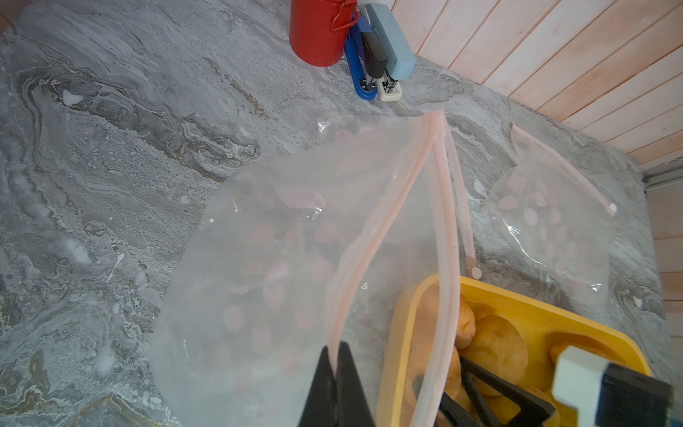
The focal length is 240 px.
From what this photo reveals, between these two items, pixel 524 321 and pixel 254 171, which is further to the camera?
pixel 524 321

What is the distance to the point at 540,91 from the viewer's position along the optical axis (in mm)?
456

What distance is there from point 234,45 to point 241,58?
0.074 ft

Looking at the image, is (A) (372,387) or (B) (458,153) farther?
(B) (458,153)

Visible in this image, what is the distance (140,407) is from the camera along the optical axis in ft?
0.763

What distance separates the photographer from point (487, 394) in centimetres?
25.9

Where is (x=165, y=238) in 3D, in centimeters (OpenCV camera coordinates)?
(-19.4, 2.2, 27.3)

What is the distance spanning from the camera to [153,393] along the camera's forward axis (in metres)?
0.237

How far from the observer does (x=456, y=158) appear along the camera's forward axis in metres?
0.402

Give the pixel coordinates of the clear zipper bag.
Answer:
[276, 259]

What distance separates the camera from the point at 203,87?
12.92 inches

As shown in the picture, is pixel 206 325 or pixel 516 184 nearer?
pixel 206 325

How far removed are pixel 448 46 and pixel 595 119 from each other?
336 mm

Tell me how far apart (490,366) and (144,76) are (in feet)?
1.755

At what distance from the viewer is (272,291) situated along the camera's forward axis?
0.283 m

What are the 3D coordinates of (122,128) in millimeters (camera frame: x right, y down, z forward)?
(-259, -103, 291)

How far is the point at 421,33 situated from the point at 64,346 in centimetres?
62.0

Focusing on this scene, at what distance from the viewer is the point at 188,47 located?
0.338m
